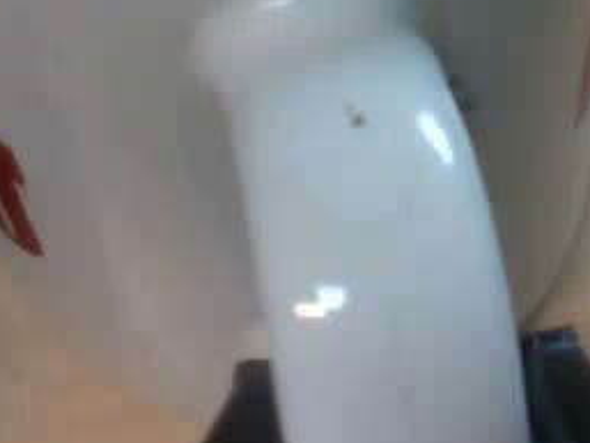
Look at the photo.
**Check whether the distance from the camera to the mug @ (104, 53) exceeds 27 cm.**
No.

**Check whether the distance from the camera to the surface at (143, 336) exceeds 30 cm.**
No.

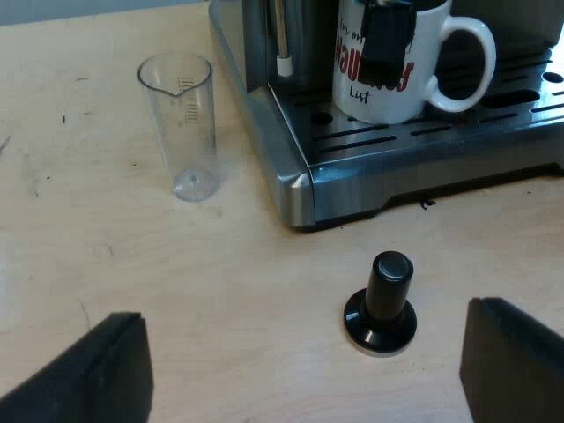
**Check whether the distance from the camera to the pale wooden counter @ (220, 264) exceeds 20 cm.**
Yes.

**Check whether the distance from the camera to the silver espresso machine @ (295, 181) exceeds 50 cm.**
No.

